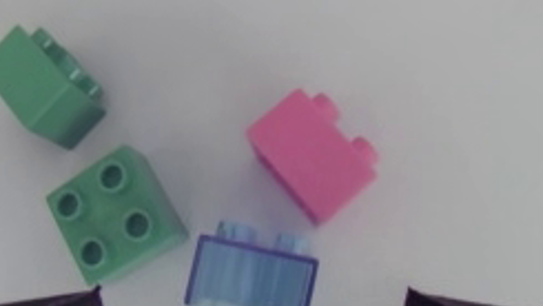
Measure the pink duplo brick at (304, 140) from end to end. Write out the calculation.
Real size ~ 3.1 cm
Edges: (276, 107), (352, 196)
Size in the image = sqrt((352 - 276)**2 + (196 - 107)**2) = 117 px
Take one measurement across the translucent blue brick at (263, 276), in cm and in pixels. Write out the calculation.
Real size ~ 3.1 cm
Edges: (193, 260), (312, 287)
Size in the image = sqrt((312 - 193)**2 + (287 - 260)**2) = 122 px
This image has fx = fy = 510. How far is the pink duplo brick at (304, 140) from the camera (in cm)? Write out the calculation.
Depth = focal length * real size / size in the image = 510 * 3.1 / 117 = 13.5 cm
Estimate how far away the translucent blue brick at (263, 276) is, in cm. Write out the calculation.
Depth = focal length * real size / size in the image = 510 * 3.1 / 122 = 13.0 cm
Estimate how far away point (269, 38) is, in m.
0.17
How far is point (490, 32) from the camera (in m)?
0.16
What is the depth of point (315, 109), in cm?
13.1
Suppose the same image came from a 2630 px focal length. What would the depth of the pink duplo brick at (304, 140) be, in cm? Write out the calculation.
Depth = focal length * real size / size in the image = 2630 * 3.1 / 117 = 69.7 cm
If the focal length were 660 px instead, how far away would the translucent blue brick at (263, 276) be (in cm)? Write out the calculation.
Depth = focal length * real size / size in the image = 660 * 3.1 / 122 = 16.8 cm
